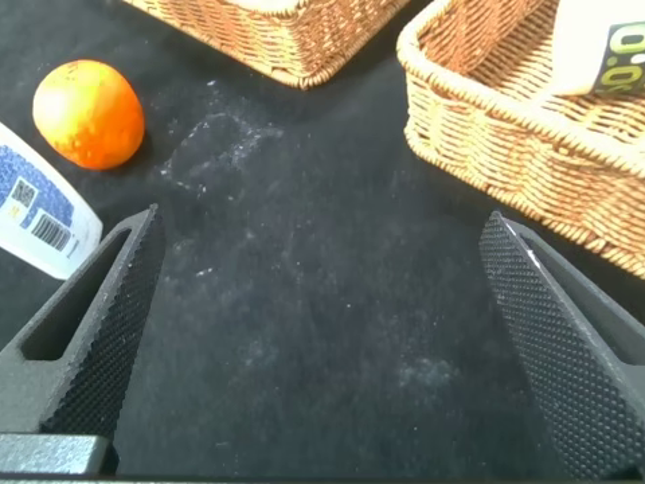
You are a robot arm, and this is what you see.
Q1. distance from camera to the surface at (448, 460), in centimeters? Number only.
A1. 19.0

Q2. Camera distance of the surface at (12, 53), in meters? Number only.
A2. 0.477

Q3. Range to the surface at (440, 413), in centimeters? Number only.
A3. 20.1

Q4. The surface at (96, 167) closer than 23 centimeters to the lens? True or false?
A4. false

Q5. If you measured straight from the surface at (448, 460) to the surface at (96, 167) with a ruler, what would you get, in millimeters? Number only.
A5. 300

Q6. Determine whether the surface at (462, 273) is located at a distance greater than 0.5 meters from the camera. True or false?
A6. false

